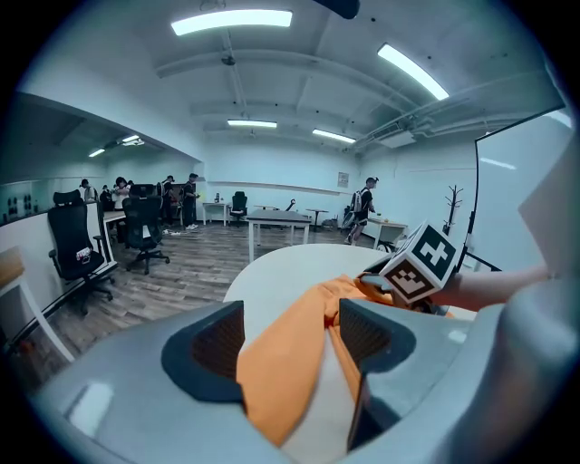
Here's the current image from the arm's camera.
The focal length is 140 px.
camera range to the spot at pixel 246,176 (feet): 14.2
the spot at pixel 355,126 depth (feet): 10.2
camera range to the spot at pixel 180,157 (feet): 11.9
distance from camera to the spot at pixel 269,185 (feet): 14.9
